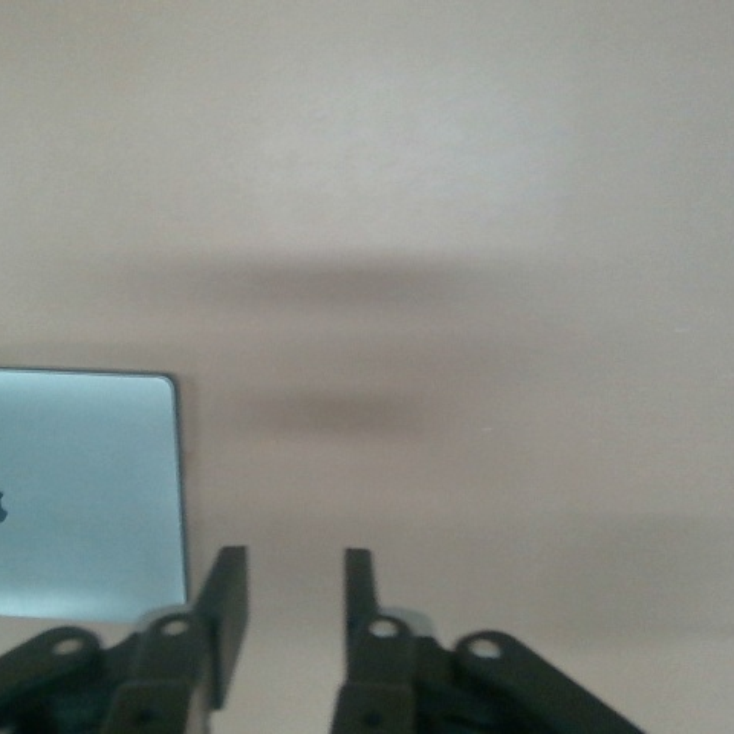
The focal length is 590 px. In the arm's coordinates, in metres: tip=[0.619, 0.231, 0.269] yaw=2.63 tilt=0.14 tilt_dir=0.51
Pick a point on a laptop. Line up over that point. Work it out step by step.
Laptop: pixel (19, 493)
Spot straight below the gripper: (344, 366)
Offset right in the picture ≈ -0.254 m
Offset up in the picture ≈ -0.099 m
Picture right, in the arm's axes = (cos(yaw), sin(yaw)) = (cos(2.63), sin(2.63)) = (-0.872, 0.490)
Picture up, in the arm's axes = (-sin(yaw), cos(yaw)) = (-0.490, -0.872)
Move = offset right * picture right + offset up * picture up = -0.254 * (-0.872, 0.490) + (-0.099) * (-0.490, -0.872) = (0.270, -0.038) m
Goal = tip + move = (0.619, 0.231) + (0.270, -0.038) = (0.889, 0.193) m
Length of the move = sqrt(0.270^2 + (-0.038)^2) = 0.273 m
Lined up already (within 0.02 m)? 0.273 >= 0.02, so no
